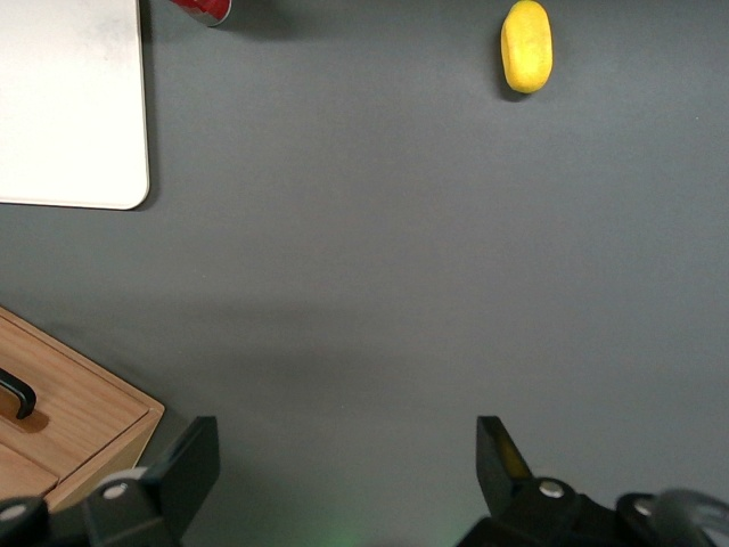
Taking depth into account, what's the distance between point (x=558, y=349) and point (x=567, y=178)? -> 0.202 metres
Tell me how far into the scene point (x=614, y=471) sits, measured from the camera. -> 0.554 metres
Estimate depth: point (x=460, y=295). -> 0.524 metres
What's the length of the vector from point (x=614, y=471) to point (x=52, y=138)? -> 0.810 metres
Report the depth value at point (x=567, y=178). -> 0.487 metres
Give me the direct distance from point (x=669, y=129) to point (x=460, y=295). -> 0.287 metres
